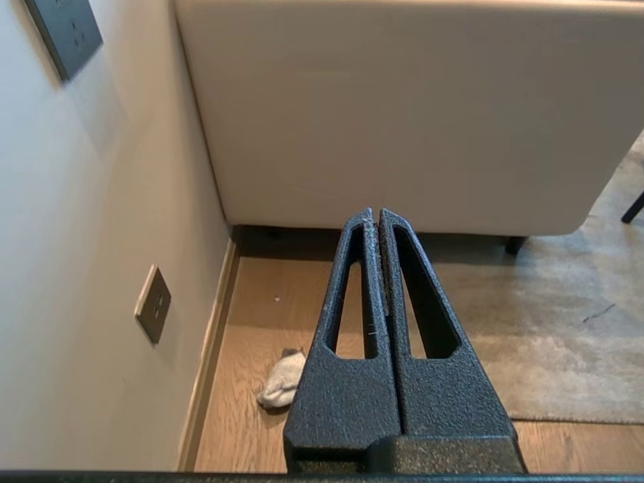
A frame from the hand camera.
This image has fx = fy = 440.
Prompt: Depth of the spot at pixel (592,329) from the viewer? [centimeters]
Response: 102.5 centimeters

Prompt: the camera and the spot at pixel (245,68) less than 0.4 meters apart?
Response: no

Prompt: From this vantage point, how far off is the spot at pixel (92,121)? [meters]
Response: 0.469 meters

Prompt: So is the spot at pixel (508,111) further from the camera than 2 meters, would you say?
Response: no

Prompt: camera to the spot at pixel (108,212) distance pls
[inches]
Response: 19.9 inches

